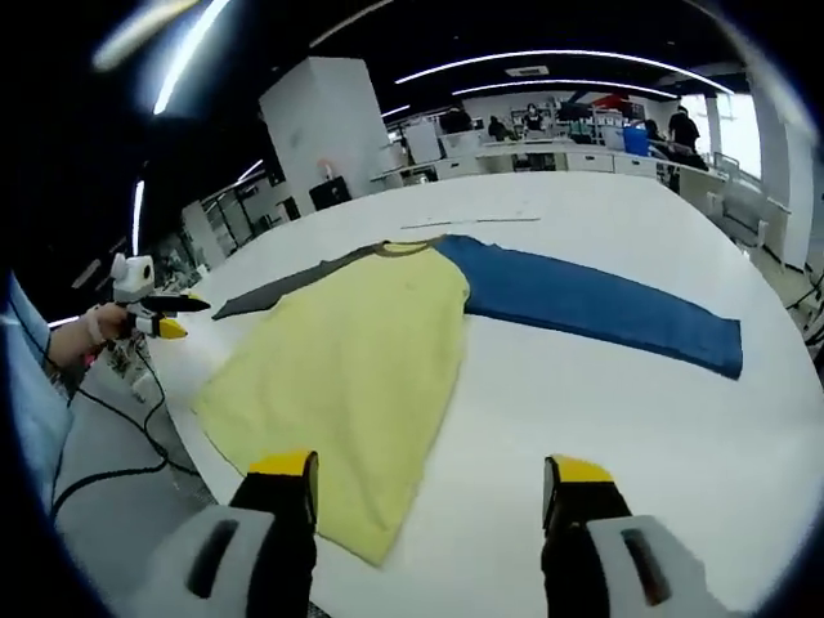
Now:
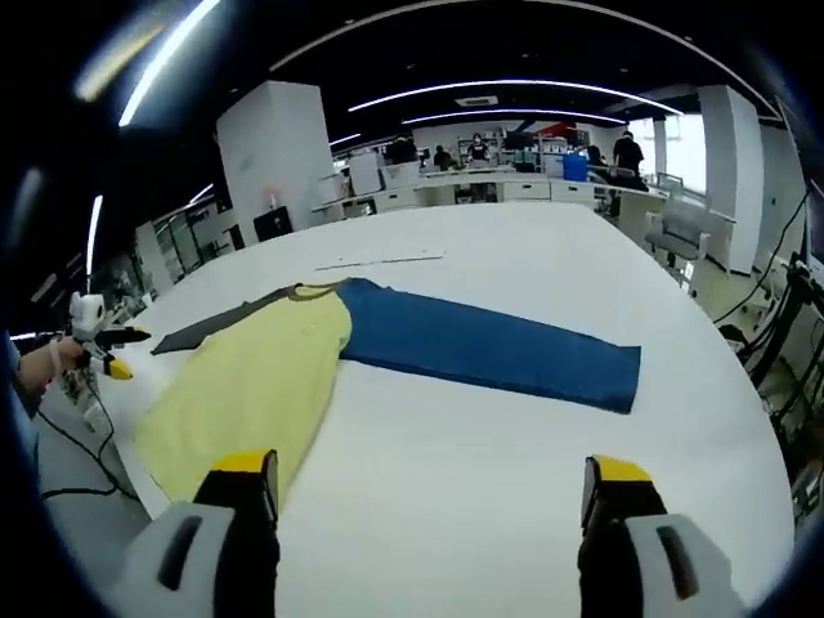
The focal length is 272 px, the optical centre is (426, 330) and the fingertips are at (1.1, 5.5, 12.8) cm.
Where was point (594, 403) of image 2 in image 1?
[713, 368]
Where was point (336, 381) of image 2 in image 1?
[466, 336]
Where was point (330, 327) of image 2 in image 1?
[442, 281]
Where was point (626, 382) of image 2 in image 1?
[733, 351]
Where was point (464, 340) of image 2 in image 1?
[590, 298]
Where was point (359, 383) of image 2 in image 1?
[492, 338]
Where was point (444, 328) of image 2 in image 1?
[567, 286]
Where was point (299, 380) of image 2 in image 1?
[415, 335]
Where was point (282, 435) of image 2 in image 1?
[405, 393]
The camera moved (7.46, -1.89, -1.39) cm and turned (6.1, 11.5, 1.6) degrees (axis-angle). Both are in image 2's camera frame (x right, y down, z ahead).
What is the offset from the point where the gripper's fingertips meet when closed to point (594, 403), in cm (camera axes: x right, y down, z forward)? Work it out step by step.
In image 1: (713, 368)
Lens distortion: too large to triangulate
Depth by eye ≈ 18.6 cm
Right of the camera ≈ 13.7 cm
Down from the camera ≈ 5.9 cm
From the fingertips = (right, down, depth) - fingertips = (13.7, 5.9, 18.6) - (1.1, 5.5, 12.8) = (12.6, 0.4, 5.8) cm
Would closing now pinch that exact spot? no
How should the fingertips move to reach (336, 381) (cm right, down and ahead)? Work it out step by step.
In image 1: (466, 336)
Lens distortion: small
Corrected for the turn = (466, 336) rotated by (-6.1, -11.5, -1.6) degrees = (412, 365)
Disparity in x = 412 - 336 = 76 px
Pixels from centre = 412 - 426 = -14 px
Depth = (focal length * move right - pixels from centre * move ahead) / disparity = (272 * 7.46 - (-14) * (-1.39)) / 76 = (2029.12 - 19.46) / 76 = 2009.66 / 76 = 26.4 cm
Right of the camera ≈ -9.1 cm
Down from the camera ≈ 5.2 cm
From the fingertips = (right, down, depth) - fingertips = (-9.1, 5.2, 26.4) - (1.1, 5.5, 12.8) = (-10.2, -0.3, 13.6) cm
Would closing now pinch that exact spot? no
